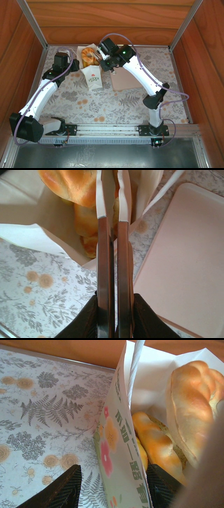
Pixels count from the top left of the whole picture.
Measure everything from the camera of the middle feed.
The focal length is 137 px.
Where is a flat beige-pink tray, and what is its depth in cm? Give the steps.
Position in the image: (185, 257)
Edges: (178, 186), (178, 328)
Apparent size = 328 - 186 = 142 px
Real size ~ 39.2 cm
Distance from the camera = focal length * real size / apparent size = 137 * 39.2 / 142 = 37.8 cm
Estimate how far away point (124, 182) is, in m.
0.098
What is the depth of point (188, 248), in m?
0.375
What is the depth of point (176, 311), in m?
0.360
